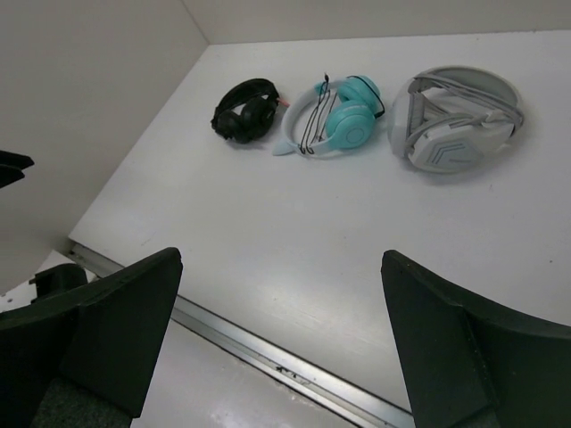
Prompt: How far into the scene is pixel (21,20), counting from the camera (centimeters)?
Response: 69.8 centimetres

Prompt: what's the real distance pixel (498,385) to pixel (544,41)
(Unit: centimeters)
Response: 77.4 centimetres

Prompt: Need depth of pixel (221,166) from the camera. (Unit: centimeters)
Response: 77.2 centimetres

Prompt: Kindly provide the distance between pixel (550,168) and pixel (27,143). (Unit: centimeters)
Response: 98.4 centimetres

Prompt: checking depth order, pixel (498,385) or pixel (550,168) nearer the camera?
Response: pixel (498,385)

